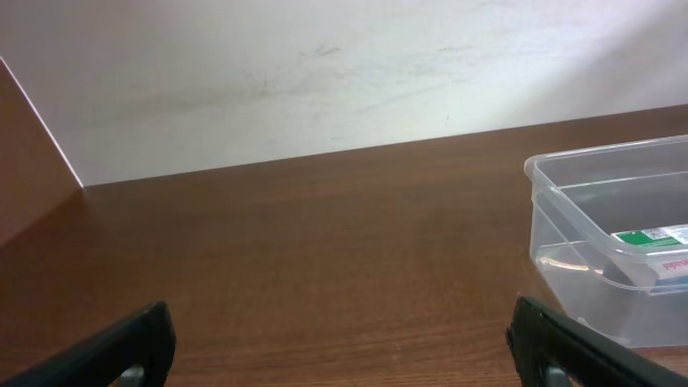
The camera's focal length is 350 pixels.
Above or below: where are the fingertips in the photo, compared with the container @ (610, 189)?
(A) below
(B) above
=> A
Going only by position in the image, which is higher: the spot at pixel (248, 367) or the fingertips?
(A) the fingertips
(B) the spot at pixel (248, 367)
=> A
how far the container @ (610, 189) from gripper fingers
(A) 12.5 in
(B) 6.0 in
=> A
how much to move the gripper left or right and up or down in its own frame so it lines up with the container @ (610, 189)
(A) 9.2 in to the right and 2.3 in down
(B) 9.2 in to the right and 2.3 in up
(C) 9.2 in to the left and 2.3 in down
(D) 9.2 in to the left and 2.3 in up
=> A
